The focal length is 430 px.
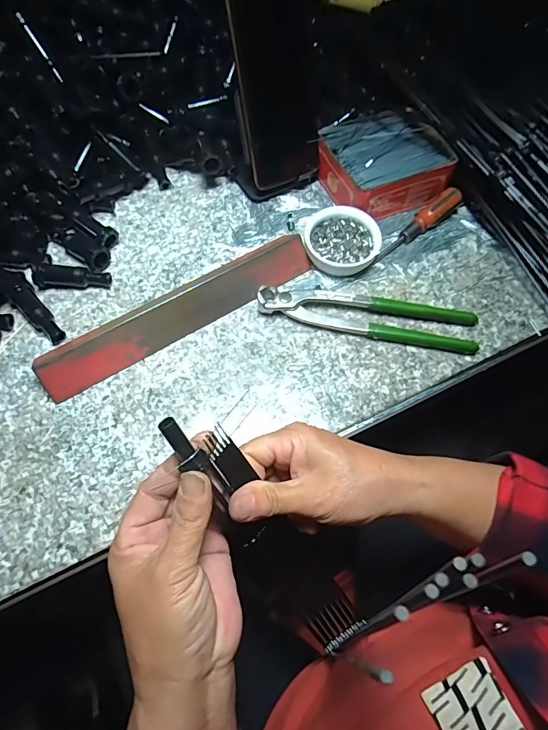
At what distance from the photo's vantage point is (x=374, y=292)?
1.377 feet

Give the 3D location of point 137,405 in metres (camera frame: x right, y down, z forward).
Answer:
(-0.114, 0.034, 0.357)

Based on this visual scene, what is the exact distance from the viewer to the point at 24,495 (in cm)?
32.2

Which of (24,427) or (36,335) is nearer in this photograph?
(24,427)

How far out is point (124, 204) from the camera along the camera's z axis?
459 mm

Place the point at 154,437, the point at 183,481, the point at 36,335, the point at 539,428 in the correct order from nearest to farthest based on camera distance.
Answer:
the point at 183,481, the point at 154,437, the point at 36,335, the point at 539,428

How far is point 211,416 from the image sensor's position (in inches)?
13.97

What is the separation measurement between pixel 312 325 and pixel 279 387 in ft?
0.23

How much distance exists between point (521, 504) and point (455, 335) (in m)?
0.17

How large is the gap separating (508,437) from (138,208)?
757mm

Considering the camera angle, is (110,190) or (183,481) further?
(110,190)

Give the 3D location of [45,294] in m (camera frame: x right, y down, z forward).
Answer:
(-0.214, -0.066, 0.404)

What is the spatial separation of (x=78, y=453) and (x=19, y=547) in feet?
0.24

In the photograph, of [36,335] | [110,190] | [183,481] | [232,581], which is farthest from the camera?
[110,190]

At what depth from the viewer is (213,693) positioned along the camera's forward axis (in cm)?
23.0

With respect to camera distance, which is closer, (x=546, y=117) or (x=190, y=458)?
(x=190, y=458)

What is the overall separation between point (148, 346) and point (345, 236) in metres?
0.22

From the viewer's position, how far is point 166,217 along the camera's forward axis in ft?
1.49

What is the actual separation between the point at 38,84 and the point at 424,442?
913 millimetres

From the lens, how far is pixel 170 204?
463 millimetres

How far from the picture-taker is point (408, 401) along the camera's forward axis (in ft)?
1.22

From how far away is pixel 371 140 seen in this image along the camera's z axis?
461mm

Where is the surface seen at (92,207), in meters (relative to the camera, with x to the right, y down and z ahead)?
(-0.188, -0.163, 0.447)
